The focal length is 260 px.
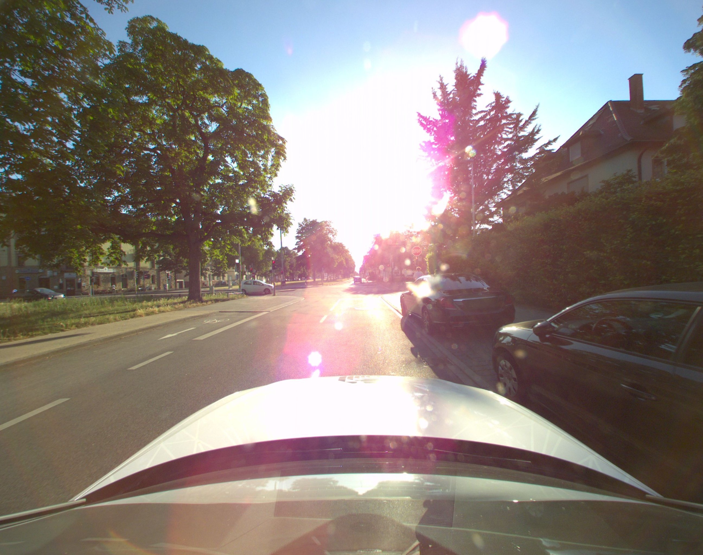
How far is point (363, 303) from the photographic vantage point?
1464 centimetres

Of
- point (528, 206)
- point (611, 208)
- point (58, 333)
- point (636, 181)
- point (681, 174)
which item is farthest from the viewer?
point (528, 206)

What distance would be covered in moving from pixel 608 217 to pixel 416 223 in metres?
13.9

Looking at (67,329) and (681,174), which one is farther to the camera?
(67,329)

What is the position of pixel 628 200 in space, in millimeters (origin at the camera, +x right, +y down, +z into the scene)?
(5813, -1586, 5624)

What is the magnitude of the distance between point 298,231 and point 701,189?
52425 mm

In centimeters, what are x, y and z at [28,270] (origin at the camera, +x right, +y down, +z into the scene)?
(-5123, -77, 4106)

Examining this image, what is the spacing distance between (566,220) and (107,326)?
1314cm

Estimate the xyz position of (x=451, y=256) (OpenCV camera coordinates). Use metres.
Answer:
(5.90, -1.21, 16.24)

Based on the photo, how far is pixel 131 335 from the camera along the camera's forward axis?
266 inches

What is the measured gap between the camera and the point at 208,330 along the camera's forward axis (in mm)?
7210

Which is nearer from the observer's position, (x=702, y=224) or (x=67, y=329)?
(x=702, y=224)

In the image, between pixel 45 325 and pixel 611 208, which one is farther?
pixel 45 325

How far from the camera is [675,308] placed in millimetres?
1632

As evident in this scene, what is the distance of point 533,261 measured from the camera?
8.46m

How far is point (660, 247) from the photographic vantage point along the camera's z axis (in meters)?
5.04

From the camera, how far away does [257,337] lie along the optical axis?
6.38 meters

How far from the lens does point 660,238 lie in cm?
501

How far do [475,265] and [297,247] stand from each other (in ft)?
143

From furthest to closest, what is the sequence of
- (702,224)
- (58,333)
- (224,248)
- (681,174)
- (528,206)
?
(224,248), (528,206), (58,333), (681,174), (702,224)

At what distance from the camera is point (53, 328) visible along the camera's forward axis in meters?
7.28

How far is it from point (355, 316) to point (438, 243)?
16.1 metres

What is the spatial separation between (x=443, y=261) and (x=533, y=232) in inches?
369
